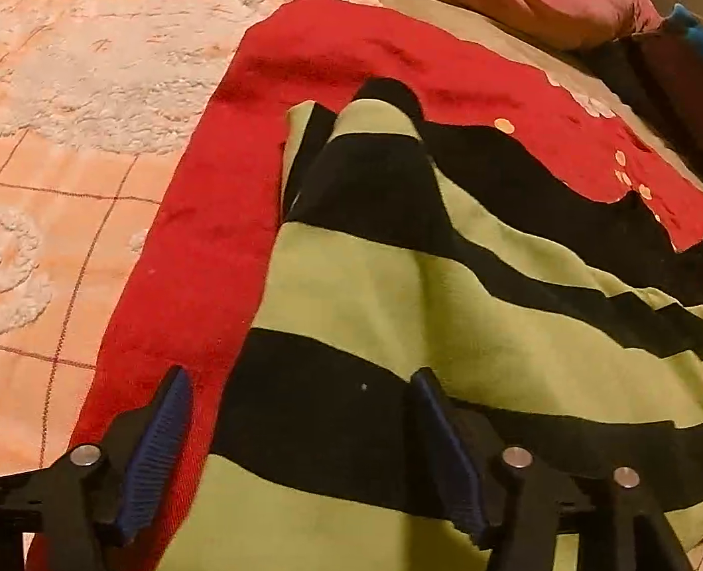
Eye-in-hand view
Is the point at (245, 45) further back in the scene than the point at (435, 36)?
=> Nope
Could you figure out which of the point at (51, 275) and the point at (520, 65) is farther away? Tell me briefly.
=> The point at (520, 65).
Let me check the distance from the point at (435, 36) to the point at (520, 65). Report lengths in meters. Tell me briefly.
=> ~0.119 m
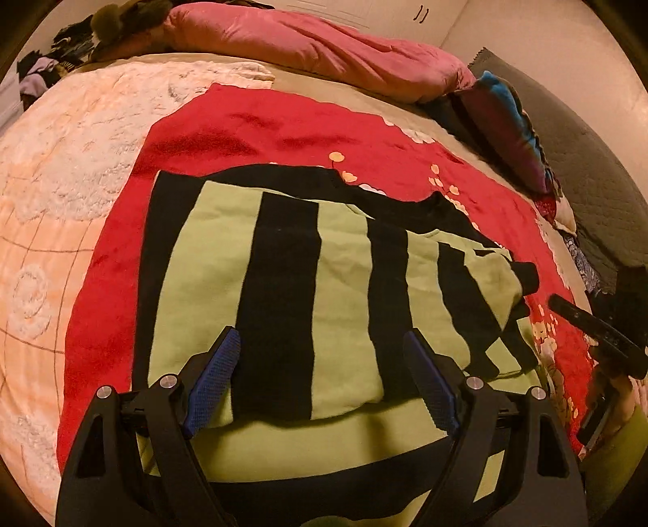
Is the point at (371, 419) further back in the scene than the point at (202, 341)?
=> Yep
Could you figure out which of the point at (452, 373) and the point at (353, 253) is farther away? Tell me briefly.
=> The point at (353, 253).
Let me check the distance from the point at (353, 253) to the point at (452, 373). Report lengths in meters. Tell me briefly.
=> ~0.110 m
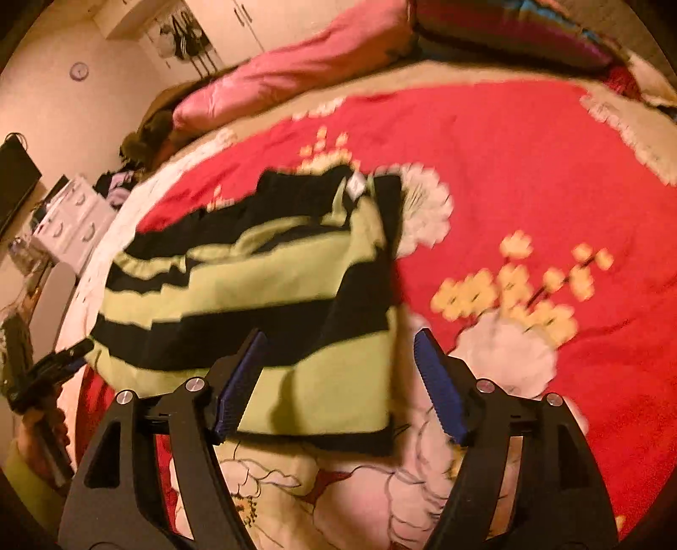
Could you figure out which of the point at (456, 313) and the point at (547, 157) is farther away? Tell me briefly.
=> The point at (547, 157).
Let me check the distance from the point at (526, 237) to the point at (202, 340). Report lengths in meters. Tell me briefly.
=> ~0.238 m
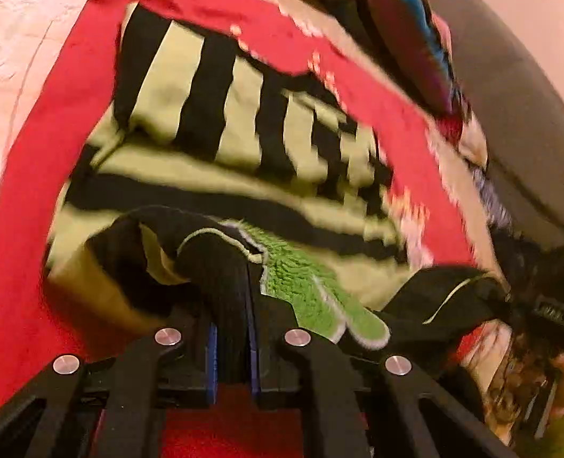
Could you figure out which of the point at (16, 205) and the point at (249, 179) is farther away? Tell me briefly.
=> The point at (249, 179).
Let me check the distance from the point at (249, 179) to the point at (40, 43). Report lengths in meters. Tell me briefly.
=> ~0.250 m
